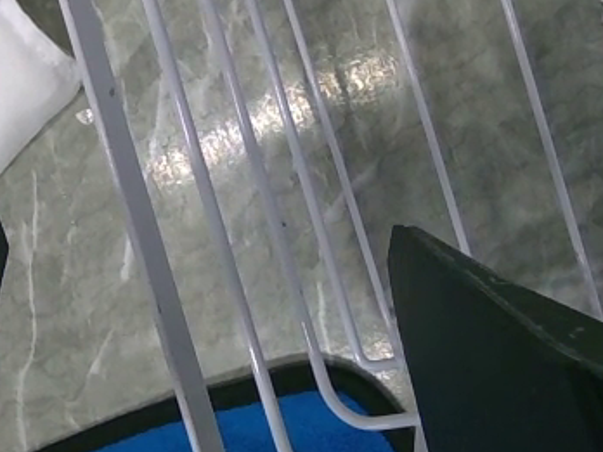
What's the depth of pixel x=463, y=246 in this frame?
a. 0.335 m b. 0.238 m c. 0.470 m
b
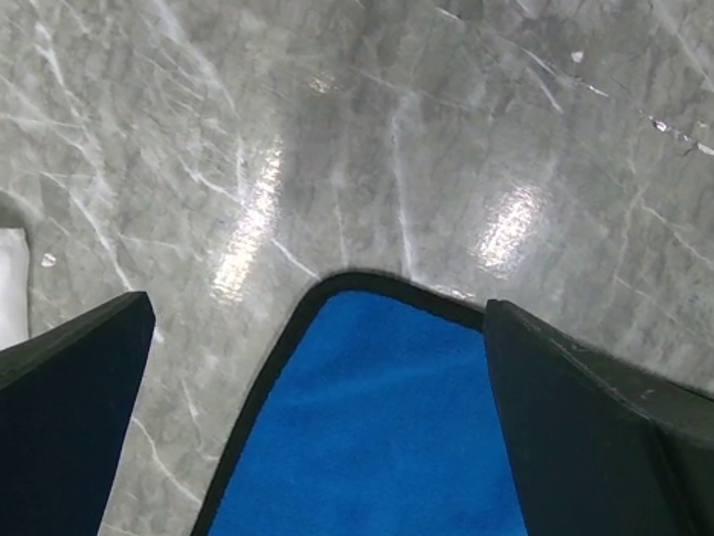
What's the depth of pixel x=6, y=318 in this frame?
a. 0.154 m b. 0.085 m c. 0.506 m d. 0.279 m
d
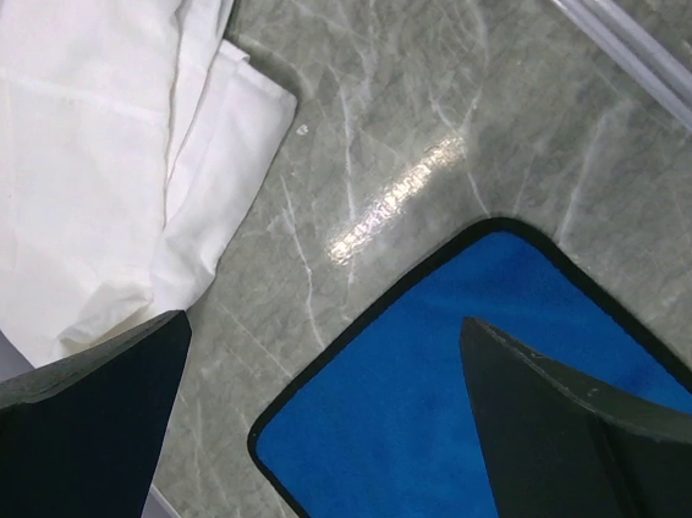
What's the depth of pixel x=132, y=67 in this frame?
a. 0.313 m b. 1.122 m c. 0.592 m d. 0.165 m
a
